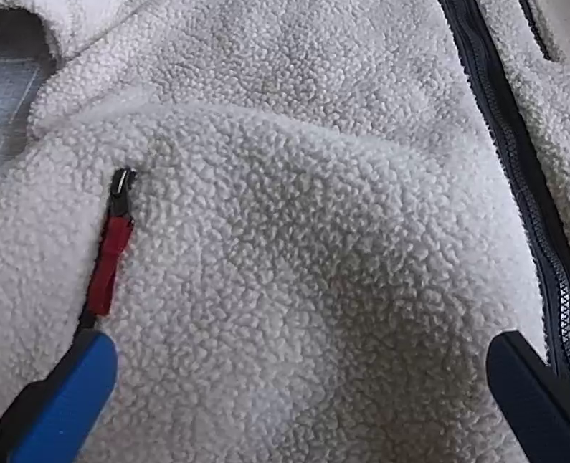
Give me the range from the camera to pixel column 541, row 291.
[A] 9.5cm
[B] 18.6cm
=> B
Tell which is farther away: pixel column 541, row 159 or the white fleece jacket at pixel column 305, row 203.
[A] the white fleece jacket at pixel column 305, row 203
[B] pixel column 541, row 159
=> B
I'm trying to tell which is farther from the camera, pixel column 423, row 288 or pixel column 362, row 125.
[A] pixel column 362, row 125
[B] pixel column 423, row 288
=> A
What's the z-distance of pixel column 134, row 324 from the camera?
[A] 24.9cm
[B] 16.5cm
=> B
